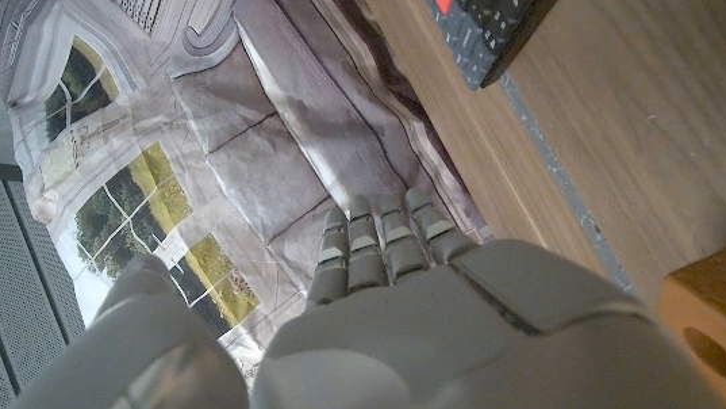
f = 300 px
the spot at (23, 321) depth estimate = 1036 mm
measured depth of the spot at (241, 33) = 557 mm
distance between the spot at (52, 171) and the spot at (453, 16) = 768 mm
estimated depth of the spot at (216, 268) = 502 mm
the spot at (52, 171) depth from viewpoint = 561 mm
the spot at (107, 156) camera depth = 528 mm
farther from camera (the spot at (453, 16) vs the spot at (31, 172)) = the spot at (31, 172)
